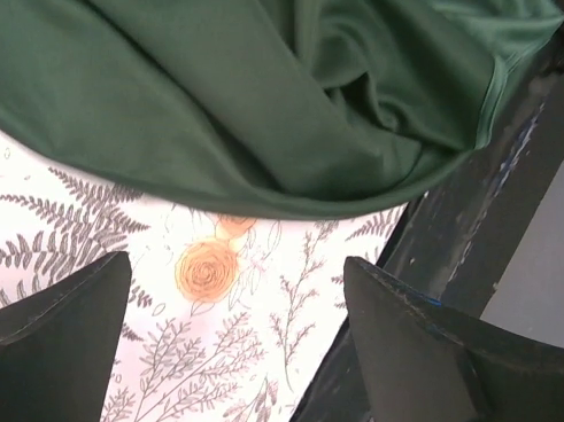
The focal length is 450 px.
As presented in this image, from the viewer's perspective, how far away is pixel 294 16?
9.66 inches

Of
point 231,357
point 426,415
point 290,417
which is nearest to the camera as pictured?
point 426,415

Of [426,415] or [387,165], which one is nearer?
[426,415]

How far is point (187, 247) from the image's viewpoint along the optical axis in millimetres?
261

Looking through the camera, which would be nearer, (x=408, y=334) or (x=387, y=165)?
(x=408, y=334)

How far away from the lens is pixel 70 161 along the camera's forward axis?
0.692ft

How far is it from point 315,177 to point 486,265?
225 millimetres

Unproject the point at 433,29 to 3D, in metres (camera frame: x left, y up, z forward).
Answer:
(-0.089, 0.107, 0.273)

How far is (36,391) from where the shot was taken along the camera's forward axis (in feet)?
0.26

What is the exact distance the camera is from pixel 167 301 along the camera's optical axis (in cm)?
26.0

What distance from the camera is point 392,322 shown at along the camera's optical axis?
0.10 meters

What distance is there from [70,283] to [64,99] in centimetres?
13.3

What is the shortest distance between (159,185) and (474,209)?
0.26 m

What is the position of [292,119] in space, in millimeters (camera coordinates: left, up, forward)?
(-5, 44, 219)

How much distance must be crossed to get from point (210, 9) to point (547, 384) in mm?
194

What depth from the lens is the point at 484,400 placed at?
6.7cm

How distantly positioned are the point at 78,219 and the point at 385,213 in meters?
0.21

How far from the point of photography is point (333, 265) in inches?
12.38

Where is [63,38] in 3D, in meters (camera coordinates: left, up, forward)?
(0.104, 0.083, 0.205)

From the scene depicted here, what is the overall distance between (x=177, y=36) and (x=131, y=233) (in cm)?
10.8

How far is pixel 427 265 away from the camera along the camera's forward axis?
0.36 meters

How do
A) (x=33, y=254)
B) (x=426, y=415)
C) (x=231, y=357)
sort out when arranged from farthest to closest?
(x=231, y=357), (x=33, y=254), (x=426, y=415)

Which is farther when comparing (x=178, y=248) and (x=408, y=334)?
(x=178, y=248)
